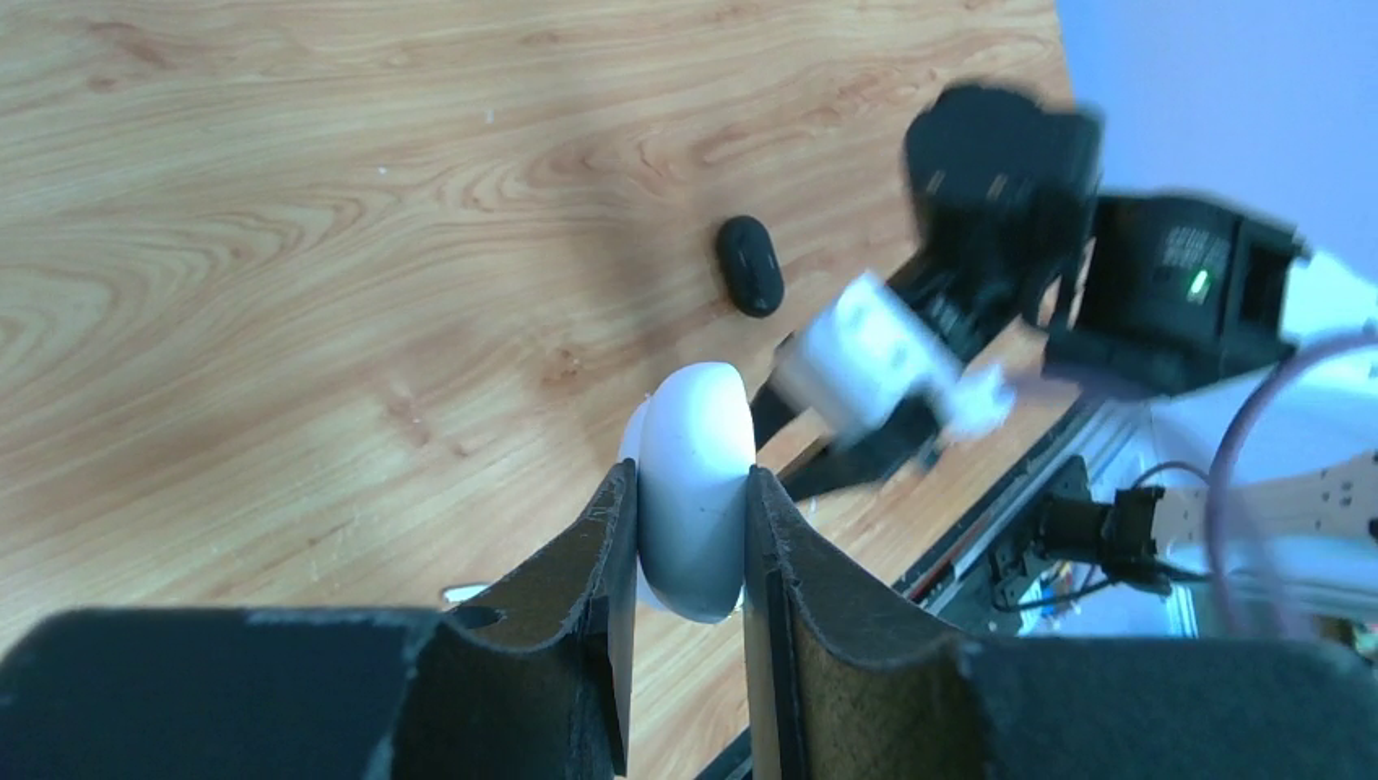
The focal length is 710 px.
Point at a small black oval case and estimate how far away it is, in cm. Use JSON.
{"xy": [743, 247], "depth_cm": 44.2}
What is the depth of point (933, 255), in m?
0.306
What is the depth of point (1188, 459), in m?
0.891
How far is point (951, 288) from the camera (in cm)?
31.6
